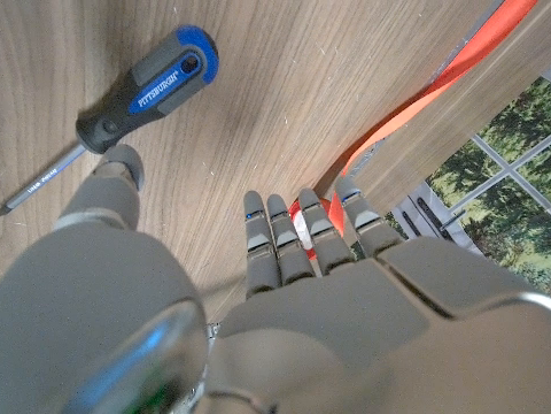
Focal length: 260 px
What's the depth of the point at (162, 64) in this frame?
15.7 cm
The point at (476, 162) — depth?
51.6 cm
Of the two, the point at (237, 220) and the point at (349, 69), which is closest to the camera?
the point at (349, 69)
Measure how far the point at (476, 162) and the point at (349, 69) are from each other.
40.6 cm
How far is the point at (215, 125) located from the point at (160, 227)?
15.2 cm
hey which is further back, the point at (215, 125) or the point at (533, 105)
the point at (533, 105)
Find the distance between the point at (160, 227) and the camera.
32.1 cm
